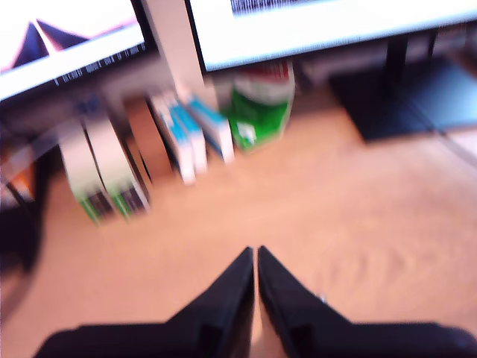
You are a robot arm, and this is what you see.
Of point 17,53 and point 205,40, point 17,53 is higher.
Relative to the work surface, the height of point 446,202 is 0.0 cm.
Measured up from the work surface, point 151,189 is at 0.0 cm.
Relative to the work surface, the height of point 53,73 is 14.5 cm.
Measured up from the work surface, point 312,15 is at 15.1 cm.
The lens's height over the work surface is 27.8 cm.
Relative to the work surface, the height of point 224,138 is 3.4 cm.
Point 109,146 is 4.8 cm above the work surface.
